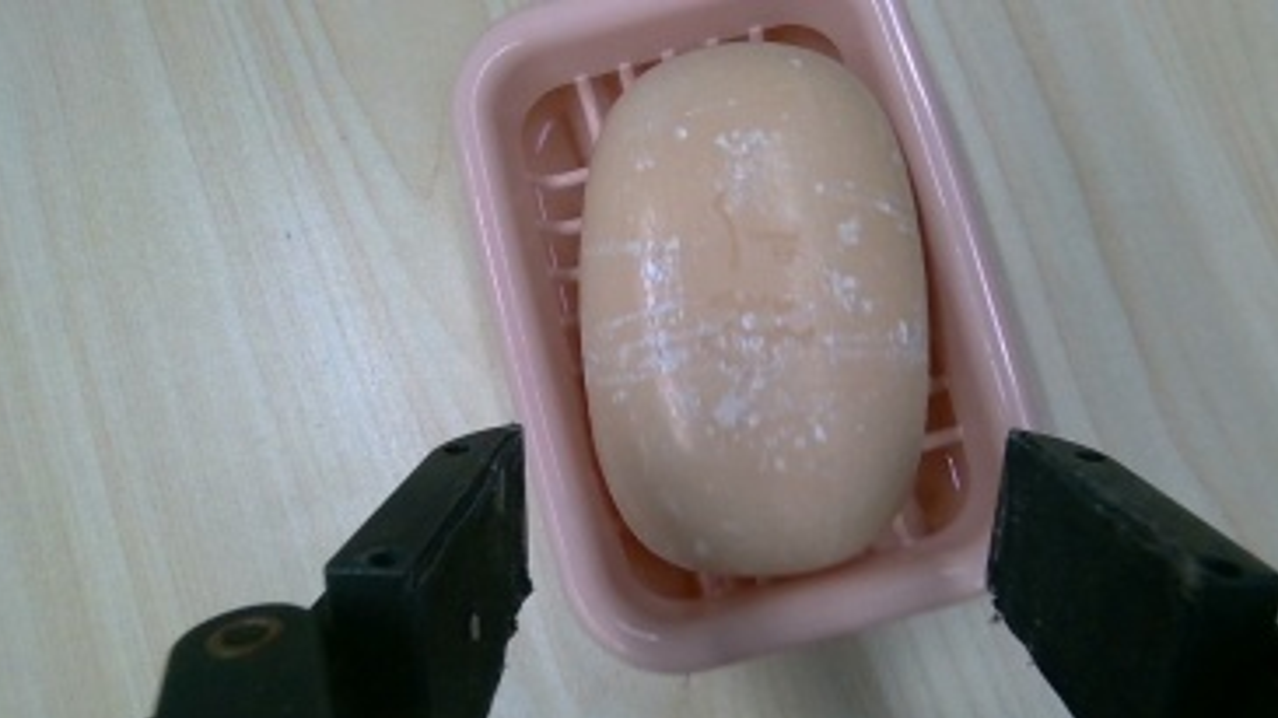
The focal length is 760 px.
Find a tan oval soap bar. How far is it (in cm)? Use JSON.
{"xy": [751, 274], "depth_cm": 11.9}
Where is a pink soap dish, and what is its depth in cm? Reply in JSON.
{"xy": [684, 621], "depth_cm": 12.8}
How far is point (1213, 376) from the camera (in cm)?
15.8
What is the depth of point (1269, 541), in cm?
15.4
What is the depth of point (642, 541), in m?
0.13
